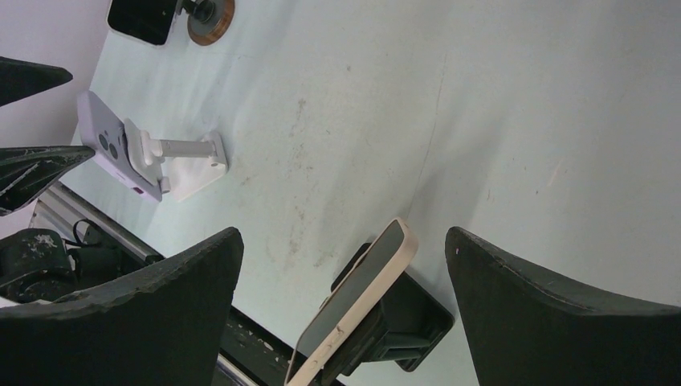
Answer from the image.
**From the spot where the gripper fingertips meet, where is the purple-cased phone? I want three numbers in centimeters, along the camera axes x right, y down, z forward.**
(-23.4, -8.4, 18.1)

